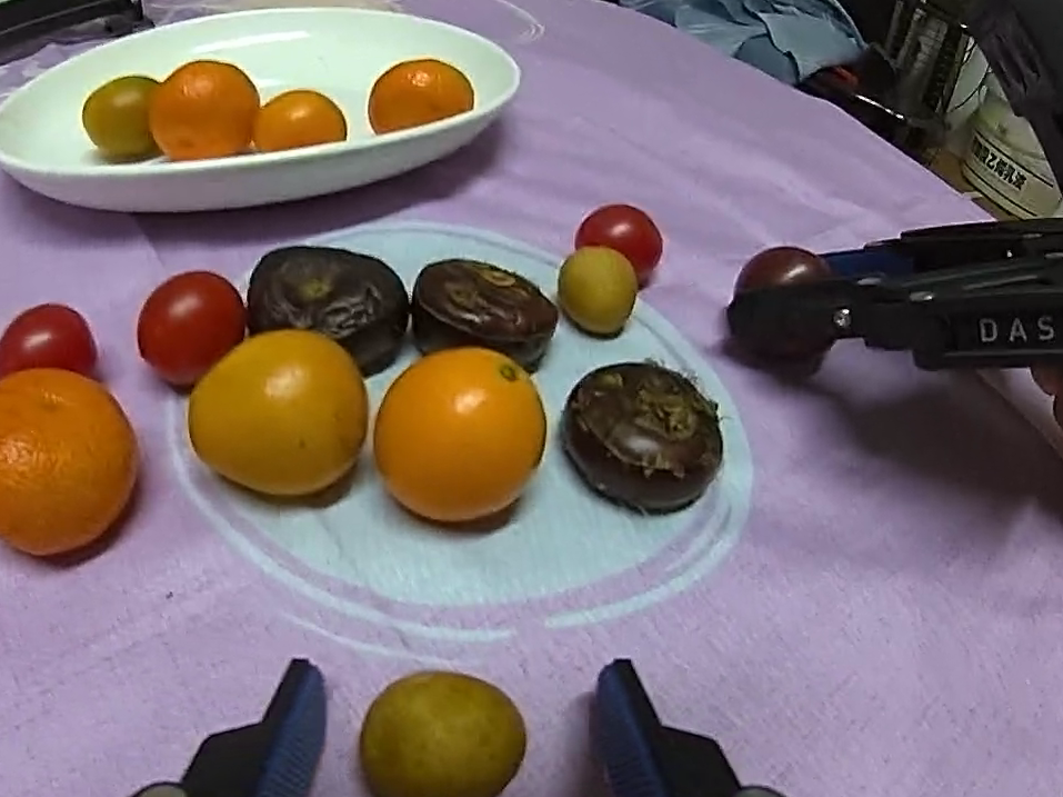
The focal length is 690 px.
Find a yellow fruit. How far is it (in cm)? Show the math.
Pixel: (442, 745)
Endpoints: (358, 749), (527, 749)
Apparent size = 527 - 358 = 169 px
Actual size ≈ 2.8 cm
Depth = focal length * actual size / apparent size = 690 * 2.8 / 169 = 11.4 cm
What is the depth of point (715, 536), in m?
0.160
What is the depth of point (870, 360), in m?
0.216
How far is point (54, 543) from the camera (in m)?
0.128
